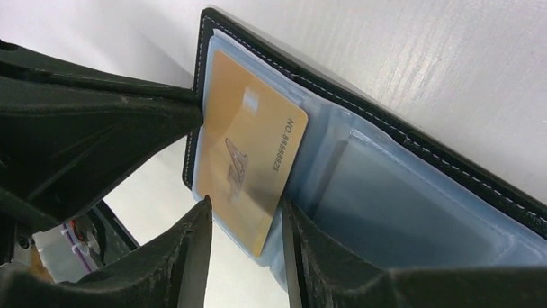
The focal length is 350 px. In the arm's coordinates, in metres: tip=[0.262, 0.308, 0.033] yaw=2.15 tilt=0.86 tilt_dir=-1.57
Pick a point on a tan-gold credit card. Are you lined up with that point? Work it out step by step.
Tan-gold credit card: at (254, 128)
Spot straight below the gripper: (261, 200)
Gap right in the picture ≈ -0.003 m
Gap up in the picture ≈ 0.032 m
Picture right, in the arm's axes = (cos(yaw), sin(yaw)) = (cos(2.15), sin(2.15)) = (-0.547, 0.837)
Picture up, in the arm's axes = (-sin(yaw), cos(yaw)) = (-0.837, -0.547)
Move = gap right × picture right + gap up × picture up = -0.003 × (-0.547, 0.837) + 0.032 × (-0.837, -0.547) = (-0.025, -0.020) m
Goal = tip + move = (0.262, 0.308) + (-0.025, -0.020) = (0.237, 0.288) m
Distance to move = √((-0.025)² + (-0.020)²) = 0.032 m
Lined up (within 0.02 m)? 0.032 ≥ 0.02, so no
